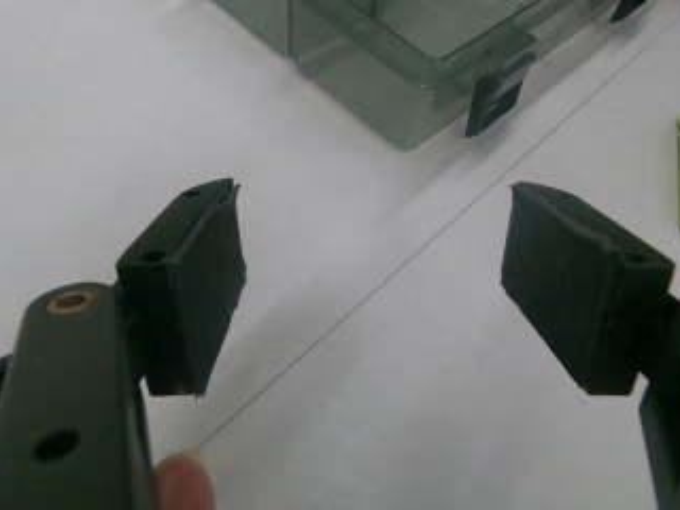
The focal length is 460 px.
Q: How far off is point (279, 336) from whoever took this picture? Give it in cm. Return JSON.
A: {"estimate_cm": 13}
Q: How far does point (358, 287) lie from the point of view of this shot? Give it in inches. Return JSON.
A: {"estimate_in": 6}
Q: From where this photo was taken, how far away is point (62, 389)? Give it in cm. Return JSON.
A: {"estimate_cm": 6}
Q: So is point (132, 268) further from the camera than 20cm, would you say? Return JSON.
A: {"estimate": false}
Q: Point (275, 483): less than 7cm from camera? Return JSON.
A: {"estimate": false}
